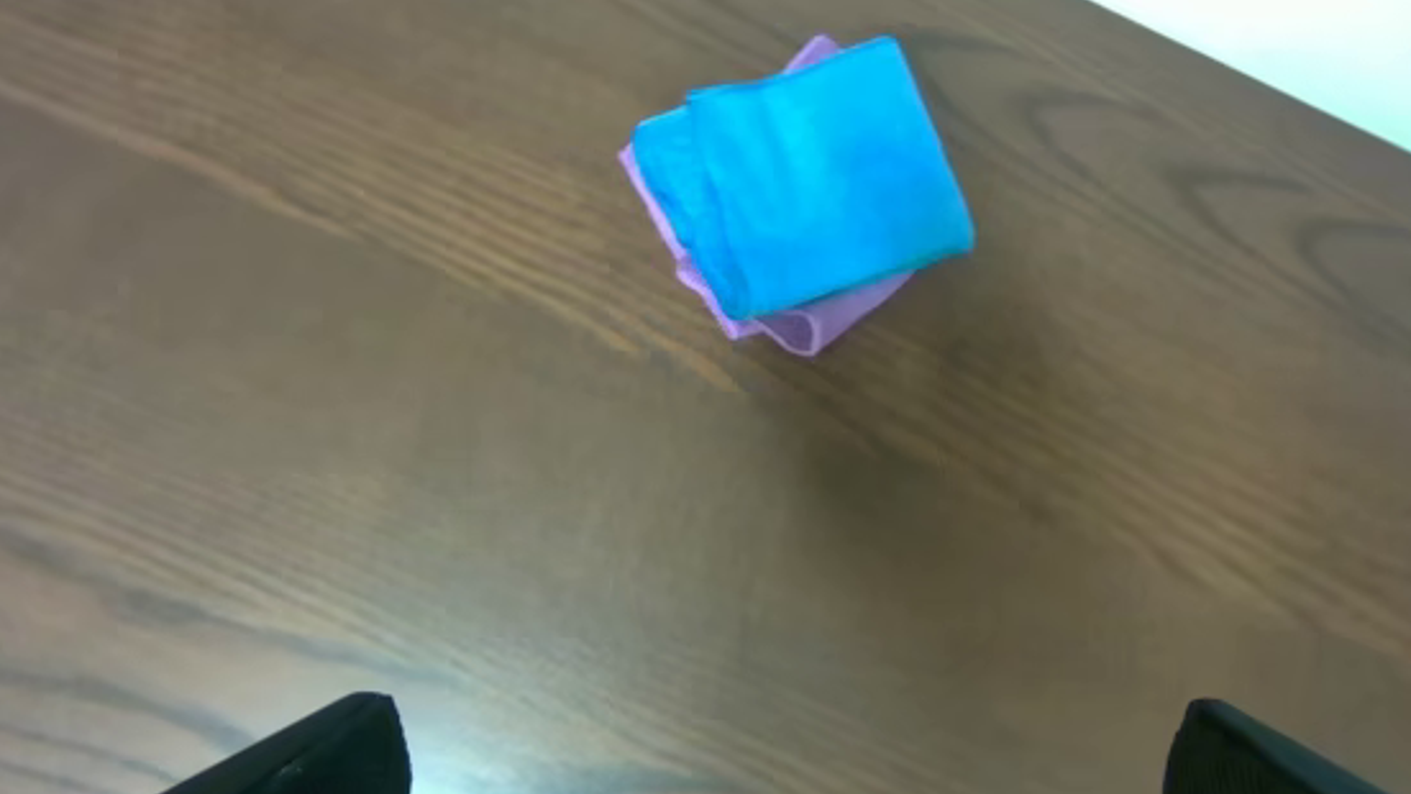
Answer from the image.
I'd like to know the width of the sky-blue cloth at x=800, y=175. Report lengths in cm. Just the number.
14
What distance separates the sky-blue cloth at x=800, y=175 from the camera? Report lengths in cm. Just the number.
41
